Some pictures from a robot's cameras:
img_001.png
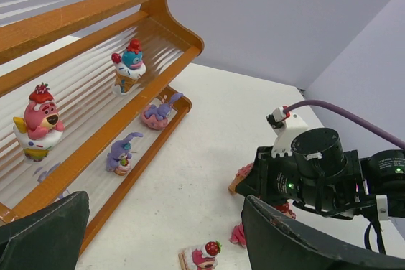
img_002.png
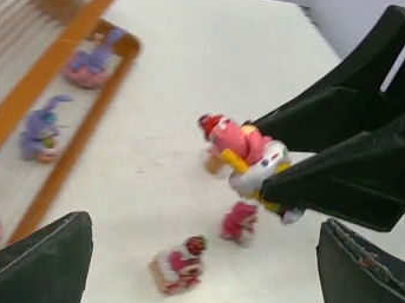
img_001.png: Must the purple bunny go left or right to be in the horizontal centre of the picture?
Right.
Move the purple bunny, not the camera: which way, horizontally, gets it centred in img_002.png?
Right.
